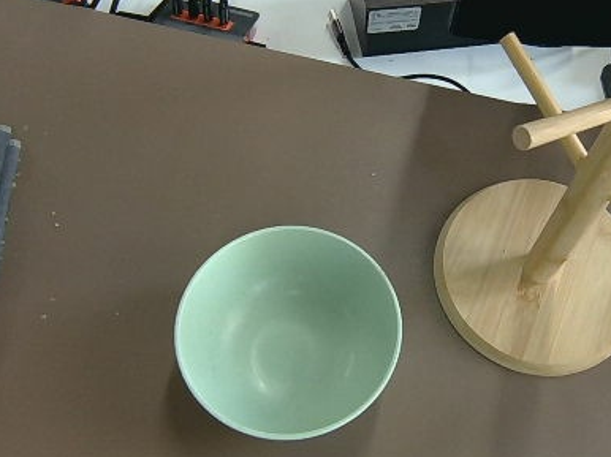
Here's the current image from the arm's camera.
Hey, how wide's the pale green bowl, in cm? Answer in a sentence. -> It's about 13.4cm across.
